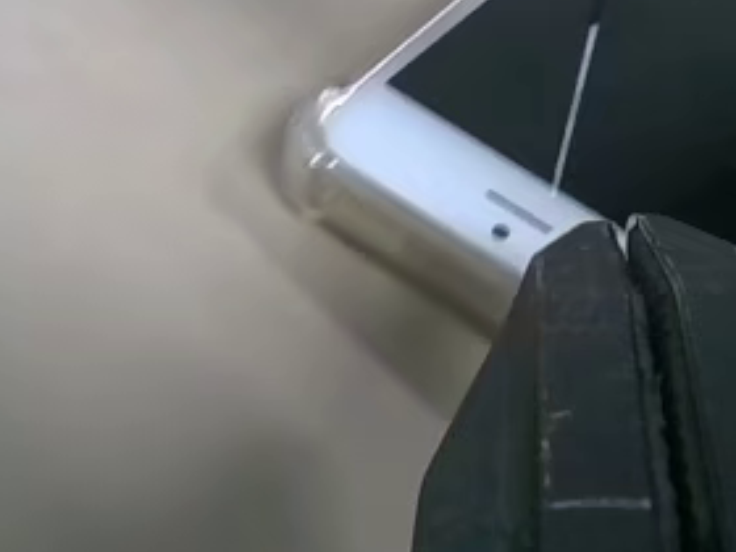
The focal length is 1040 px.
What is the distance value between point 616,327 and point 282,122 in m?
0.07

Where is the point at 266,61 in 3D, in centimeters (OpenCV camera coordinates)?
(-1.3, -2.8, 13.5)

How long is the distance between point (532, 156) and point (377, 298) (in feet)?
0.09

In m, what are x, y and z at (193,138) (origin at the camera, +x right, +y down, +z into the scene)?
(-0.020, -0.016, 0.126)

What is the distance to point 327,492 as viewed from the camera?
104 millimetres

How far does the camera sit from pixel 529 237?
0.12 metres

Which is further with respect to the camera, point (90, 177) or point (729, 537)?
point (90, 177)

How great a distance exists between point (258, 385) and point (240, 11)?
0.05m

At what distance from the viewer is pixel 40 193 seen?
0.12 m

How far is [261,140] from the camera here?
128 mm

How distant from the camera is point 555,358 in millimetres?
68

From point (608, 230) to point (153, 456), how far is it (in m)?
0.05

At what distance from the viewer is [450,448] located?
0.07m

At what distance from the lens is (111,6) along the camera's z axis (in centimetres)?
13.4

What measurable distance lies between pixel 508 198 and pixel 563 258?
0.04 metres

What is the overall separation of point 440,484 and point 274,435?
4.5cm

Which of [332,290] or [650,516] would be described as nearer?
[650,516]

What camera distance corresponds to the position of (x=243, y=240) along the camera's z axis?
0.12m

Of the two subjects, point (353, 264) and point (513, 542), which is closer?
point (513, 542)

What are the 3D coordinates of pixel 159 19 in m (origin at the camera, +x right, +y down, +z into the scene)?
(-0.026, -0.032, 0.134)

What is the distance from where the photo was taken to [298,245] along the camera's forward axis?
121 mm
